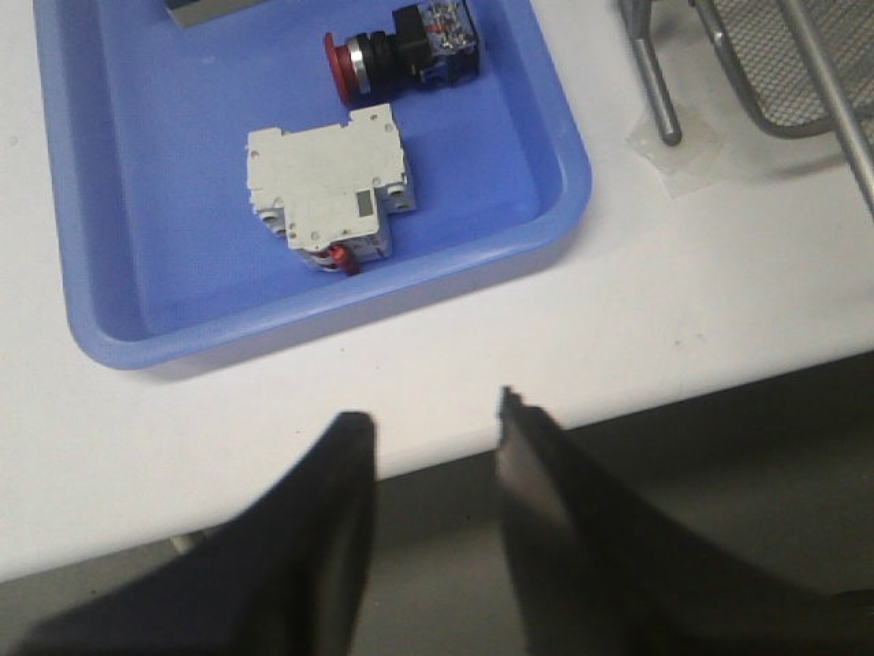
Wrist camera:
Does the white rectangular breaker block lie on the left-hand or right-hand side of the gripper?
left

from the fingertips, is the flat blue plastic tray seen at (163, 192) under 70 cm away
yes

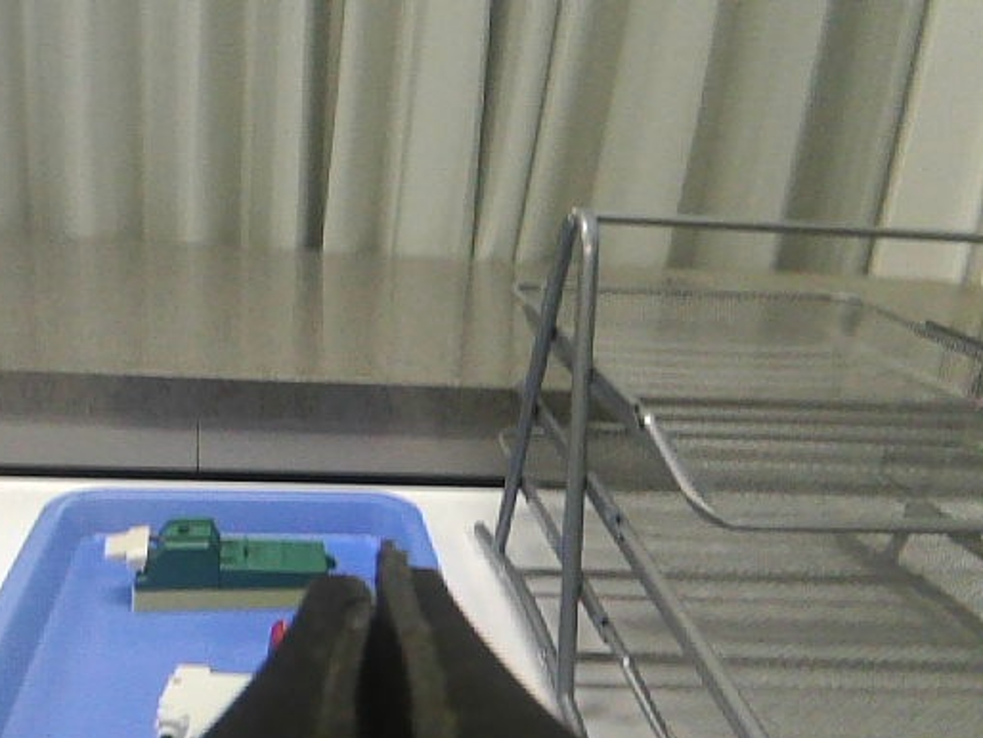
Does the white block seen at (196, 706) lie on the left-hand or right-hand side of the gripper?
left

